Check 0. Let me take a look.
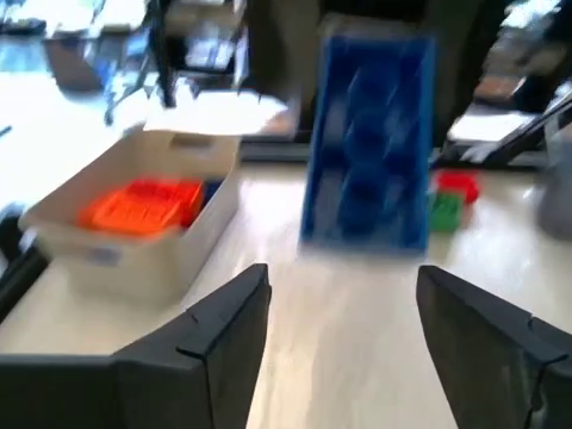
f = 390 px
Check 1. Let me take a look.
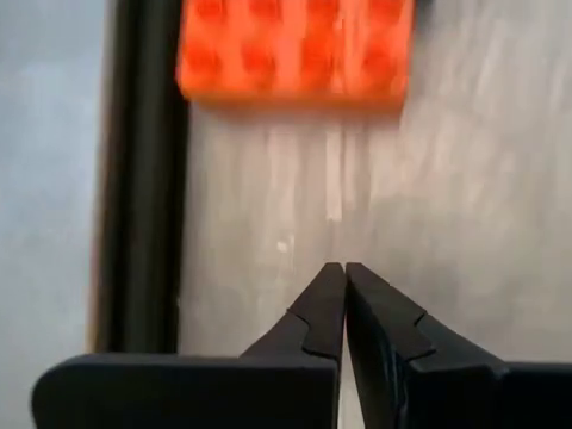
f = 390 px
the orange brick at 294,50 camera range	100 millimetres.
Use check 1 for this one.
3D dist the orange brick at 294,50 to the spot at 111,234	81 millimetres.
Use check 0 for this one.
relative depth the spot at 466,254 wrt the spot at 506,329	319 millimetres.
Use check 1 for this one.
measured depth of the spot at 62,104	141 millimetres.
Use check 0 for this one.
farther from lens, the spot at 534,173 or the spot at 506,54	The spot at 534,173.
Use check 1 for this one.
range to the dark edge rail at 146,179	124 millimetres.
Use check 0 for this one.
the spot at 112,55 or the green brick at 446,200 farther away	The spot at 112,55.
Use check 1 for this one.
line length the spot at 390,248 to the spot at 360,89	46 millimetres.
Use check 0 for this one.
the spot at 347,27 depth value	164 millimetres.
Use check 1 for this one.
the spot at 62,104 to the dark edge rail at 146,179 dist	50 millimetres.
